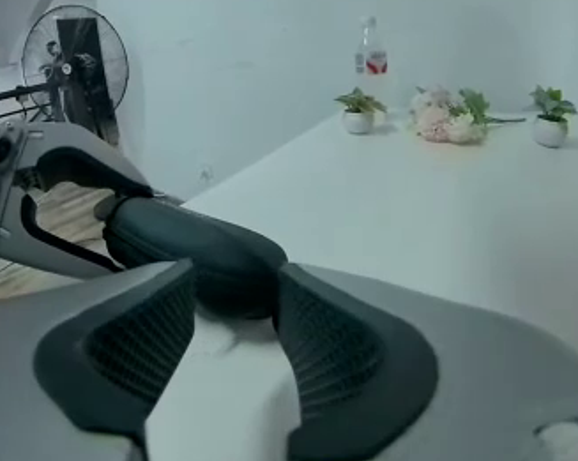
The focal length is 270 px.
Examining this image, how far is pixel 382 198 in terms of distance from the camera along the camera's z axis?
300 millimetres

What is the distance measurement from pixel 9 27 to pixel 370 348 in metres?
5.345

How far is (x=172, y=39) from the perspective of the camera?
962 millimetres

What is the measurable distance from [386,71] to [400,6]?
28.6 cm

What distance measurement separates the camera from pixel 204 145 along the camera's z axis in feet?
4.070

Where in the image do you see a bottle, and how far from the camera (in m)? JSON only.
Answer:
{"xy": [372, 60], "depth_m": 0.460}

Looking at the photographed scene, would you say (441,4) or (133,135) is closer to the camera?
(441,4)

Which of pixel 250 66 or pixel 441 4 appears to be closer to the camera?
pixel 441 4

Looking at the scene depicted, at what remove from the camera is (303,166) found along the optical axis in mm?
391

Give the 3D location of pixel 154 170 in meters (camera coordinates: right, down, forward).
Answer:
(-0.894, -0.363, 1.624)

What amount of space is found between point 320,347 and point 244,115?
105.9 centimetres

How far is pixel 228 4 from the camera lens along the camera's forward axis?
745 mm

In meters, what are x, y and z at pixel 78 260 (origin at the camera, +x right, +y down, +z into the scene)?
(-0.138, 0.030, 0.154)

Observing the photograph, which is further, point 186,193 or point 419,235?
point 186,193

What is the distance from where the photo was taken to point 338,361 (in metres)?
0.093

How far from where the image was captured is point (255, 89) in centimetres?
91.8

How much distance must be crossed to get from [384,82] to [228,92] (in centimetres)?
72.4

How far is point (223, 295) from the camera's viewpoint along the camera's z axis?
0.542ft
